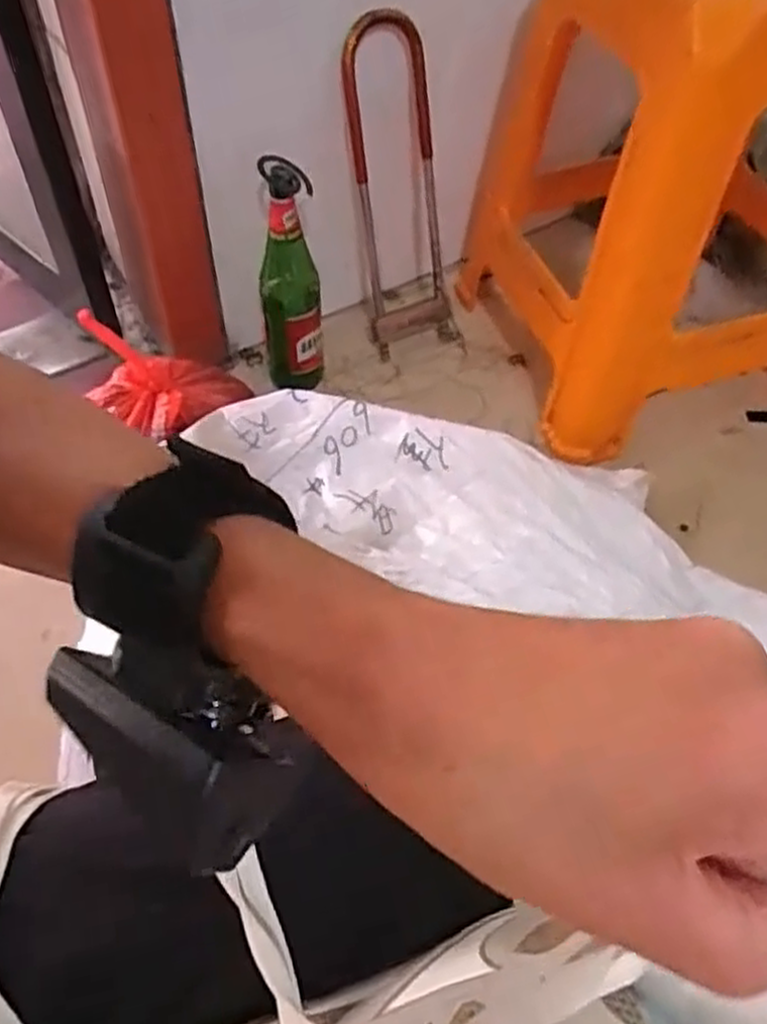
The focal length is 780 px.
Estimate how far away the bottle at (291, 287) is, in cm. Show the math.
Opposite edges: (280, 156), (294, 389)
Actual size ≈ 27.1 cm
Size in pixels = √((294 − 280)² + (389 − 156)²) = 233 px
Depth = focal length × actual size ÷ size in pixels = 780 × 27.1 ÷ 233 = 90.7 cm
